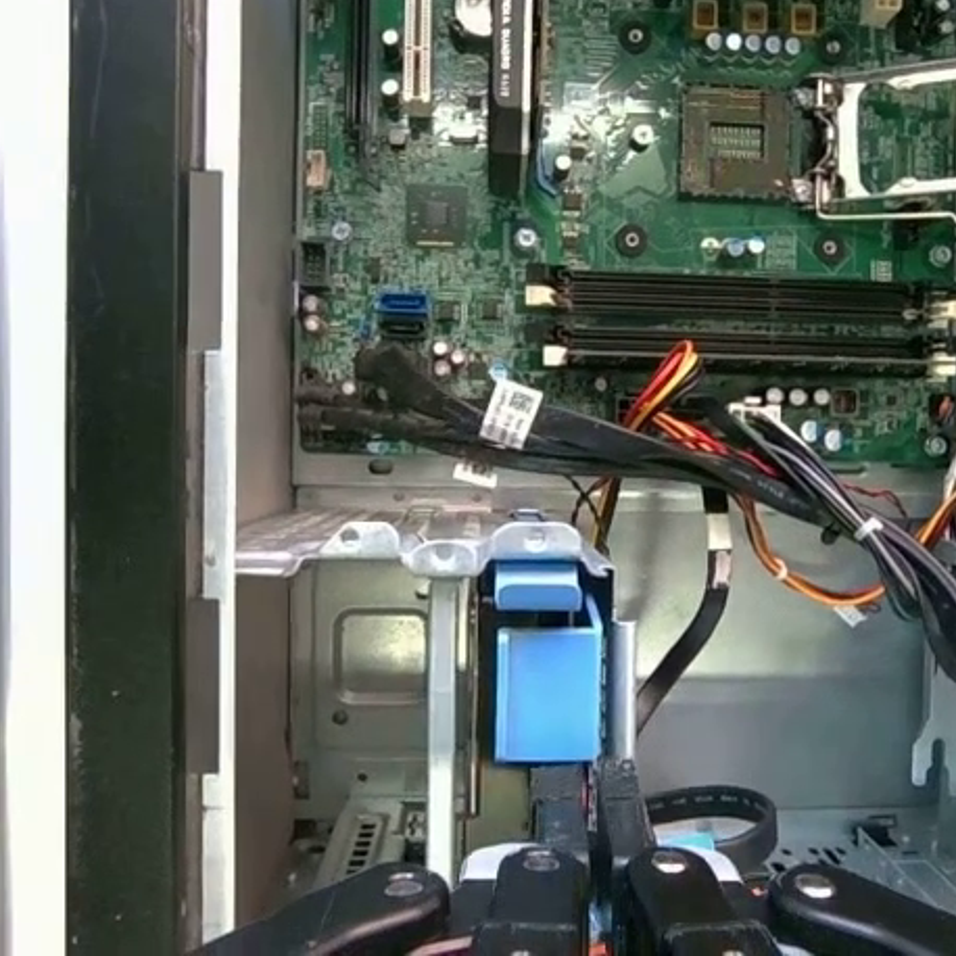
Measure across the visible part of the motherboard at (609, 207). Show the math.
Real size ~ 22.4 cm
Endpoints: (299, 205), (913, 209)
Size in the image = sqrt((913 - 299)**2 + (209 - 205)**2) = 614 px
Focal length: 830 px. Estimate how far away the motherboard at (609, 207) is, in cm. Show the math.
Distance = focal length * real size / size in the image = 830 * 22.4 / 614 = 30.3 cm
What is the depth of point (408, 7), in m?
0.283
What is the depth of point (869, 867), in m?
0.305
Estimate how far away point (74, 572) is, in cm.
14.0
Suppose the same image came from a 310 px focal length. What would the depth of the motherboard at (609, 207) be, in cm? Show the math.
Distance = focal length * real size / size in the image = 310 * 22.4 / 614 = 11.3 cm
